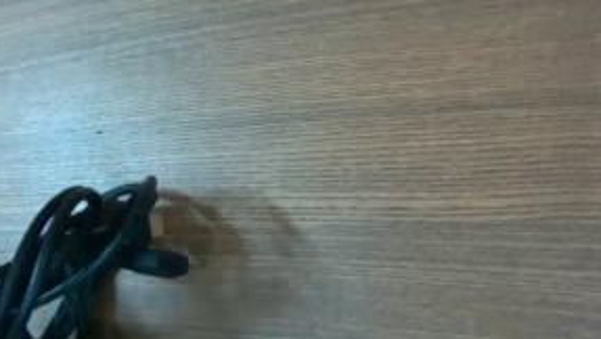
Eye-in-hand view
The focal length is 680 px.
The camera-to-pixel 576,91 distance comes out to 32cm.
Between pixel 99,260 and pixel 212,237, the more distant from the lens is pixel 212,237.
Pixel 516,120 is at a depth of 32cm.
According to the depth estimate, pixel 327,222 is 34cm from the camera.
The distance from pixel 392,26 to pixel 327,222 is 10cm.
